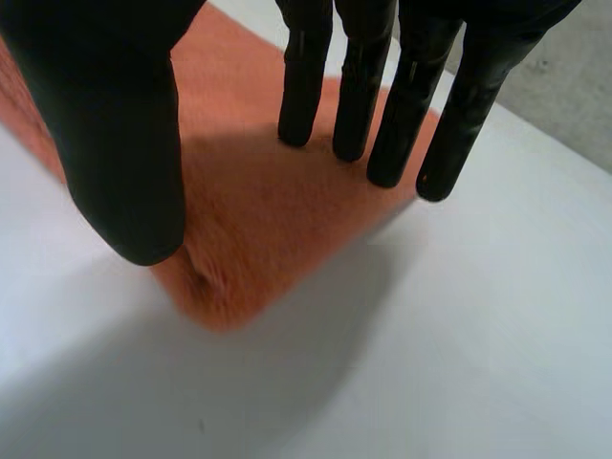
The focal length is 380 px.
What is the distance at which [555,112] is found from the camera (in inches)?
21.93

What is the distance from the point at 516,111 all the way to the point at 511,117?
1.45 inches

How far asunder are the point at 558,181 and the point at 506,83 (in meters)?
0.21

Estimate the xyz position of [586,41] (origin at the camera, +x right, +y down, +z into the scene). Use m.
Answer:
(0.387, -0.252, 0.509)

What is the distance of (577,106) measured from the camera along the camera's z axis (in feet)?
1.77

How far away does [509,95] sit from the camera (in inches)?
22.95

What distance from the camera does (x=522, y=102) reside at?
22.68 inches

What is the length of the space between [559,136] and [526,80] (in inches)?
3.85

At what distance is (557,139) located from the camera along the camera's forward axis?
1.856ft

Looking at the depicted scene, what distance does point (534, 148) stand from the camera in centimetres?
50.1

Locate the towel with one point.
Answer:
(259, 211)

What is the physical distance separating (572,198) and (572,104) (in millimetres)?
201

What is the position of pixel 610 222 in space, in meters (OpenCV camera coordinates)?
(0.339, -0.004, 0.410)

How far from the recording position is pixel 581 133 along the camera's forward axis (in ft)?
1.79

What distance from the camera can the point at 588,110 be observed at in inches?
21.00
